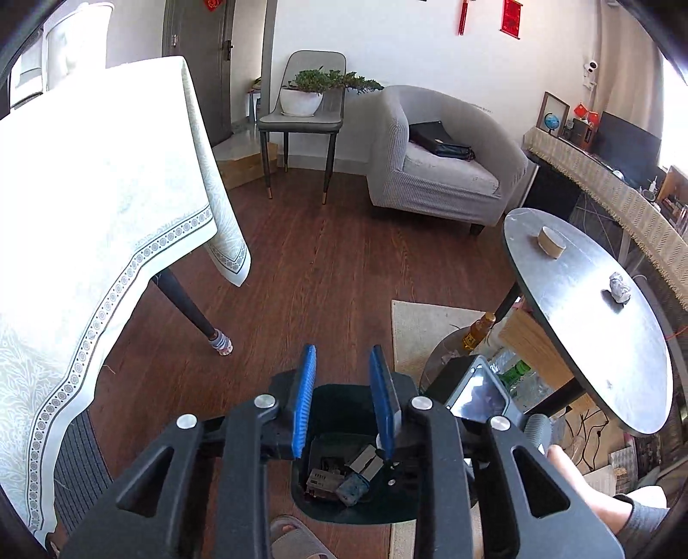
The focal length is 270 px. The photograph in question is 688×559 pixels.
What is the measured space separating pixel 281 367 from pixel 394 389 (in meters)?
0.67

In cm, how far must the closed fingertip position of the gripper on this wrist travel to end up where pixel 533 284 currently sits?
25.5

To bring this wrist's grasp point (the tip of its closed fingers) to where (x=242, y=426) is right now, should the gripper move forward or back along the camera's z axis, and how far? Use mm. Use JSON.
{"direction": "back", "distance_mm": 63}

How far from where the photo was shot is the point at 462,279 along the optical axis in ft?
3.41

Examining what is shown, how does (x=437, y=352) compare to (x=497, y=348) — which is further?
(x=437, y=352)

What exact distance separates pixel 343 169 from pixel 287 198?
505 mm

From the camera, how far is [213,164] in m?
0.34

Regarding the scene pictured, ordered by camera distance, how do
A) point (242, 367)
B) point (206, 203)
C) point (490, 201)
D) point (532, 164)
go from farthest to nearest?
point (532, 164) → point (490, 201) → point (242, 367) → point (206, 203)

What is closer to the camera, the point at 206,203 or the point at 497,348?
the point at 206,203

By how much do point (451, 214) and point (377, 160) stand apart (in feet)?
1.41

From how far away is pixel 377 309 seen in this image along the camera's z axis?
0.88 meters

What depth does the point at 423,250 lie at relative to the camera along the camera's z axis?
3.748ft

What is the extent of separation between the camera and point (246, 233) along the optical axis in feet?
3.62

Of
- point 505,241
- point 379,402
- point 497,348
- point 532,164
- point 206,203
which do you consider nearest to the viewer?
point 379,402

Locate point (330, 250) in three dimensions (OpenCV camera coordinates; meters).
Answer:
(-0.046, -0.143, 1.076)

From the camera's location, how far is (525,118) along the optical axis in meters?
1.18

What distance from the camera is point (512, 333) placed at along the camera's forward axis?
376 millimetres

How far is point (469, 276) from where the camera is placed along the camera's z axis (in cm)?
105.9

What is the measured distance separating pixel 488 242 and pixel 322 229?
2.967 ft

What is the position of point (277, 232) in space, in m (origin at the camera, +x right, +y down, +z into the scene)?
(-0.281, -0.229, 1.124)

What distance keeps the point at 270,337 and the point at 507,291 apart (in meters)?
1.00

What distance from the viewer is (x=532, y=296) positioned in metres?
0.23

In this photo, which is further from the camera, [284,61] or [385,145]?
[284,61]

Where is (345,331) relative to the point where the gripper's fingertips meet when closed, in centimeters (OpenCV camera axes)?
(1.1, 10.8, 67.6)

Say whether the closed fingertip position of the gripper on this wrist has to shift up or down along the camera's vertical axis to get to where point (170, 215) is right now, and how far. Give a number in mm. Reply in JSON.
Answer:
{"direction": "up", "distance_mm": 127}

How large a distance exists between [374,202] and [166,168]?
3.310 feet

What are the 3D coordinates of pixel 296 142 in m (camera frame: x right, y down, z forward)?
(-0.297, -0.929, 1.530)
